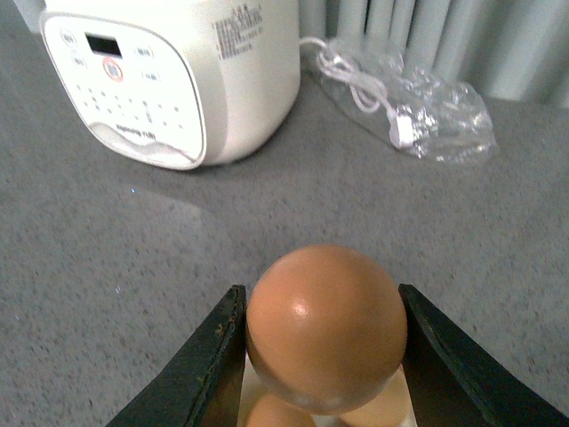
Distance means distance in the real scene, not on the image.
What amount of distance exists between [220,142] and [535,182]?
31.1cm

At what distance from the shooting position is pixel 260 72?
0.30 meters

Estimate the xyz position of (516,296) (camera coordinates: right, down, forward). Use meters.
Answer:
(0.176, 0.060, 0.266)

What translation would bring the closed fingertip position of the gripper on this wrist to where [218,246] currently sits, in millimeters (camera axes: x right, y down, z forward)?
(-65, 2, 202)

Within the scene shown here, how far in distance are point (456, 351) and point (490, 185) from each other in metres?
0.33

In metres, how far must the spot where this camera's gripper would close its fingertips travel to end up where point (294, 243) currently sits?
0.20

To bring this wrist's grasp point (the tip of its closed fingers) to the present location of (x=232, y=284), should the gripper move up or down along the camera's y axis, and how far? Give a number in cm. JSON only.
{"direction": "down", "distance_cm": 3.0}

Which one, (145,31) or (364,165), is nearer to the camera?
(145,31)

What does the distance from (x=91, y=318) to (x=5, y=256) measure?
0.366ft

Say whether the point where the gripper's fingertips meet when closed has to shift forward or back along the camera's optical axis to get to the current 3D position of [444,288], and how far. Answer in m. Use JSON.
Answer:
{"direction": "forward", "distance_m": 0.172}

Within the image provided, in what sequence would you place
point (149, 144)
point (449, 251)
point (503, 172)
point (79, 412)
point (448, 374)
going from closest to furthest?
1. point (448, 374)
2. point (79, 412)
3. point (449, 251)
4. point (149, 144)
5. point (503, 172)

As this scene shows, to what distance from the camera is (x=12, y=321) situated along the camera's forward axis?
0.855 ft

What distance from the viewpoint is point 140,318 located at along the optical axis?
259 millimetres

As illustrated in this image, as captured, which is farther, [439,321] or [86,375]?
[86,375]

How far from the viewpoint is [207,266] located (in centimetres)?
28.9

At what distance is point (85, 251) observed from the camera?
11.92 inches

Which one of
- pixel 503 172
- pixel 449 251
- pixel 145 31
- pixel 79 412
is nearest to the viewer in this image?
pixel 79 412

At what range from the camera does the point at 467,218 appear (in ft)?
1.05

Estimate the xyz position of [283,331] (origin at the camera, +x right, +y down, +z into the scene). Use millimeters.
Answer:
(0, 26, 81)

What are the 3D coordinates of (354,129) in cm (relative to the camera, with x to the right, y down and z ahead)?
(8.1, -10.4, 41.5)

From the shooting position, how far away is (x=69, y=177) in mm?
368

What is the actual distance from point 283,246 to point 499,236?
0.617 ft

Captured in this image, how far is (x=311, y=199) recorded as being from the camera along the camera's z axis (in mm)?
339

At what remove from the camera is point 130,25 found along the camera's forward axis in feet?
0.81

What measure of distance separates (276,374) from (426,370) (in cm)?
3.4

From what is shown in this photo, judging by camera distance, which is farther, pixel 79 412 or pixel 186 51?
pixel 186 51

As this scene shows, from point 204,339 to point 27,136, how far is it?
0.47 m
